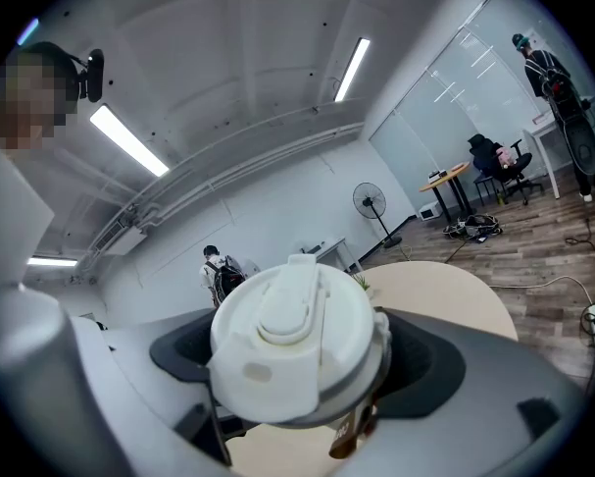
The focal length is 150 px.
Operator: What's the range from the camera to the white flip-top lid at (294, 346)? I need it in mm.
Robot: Looks like 61 mm.
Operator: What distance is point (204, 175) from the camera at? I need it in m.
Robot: It's 2.421 m away.
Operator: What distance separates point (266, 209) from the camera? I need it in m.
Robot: That's 2.772 m.
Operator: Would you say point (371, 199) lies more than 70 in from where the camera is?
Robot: yep
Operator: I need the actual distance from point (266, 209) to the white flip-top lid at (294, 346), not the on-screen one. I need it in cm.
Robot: My estimate is 284.2 cm.
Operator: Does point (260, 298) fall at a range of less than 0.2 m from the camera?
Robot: yep
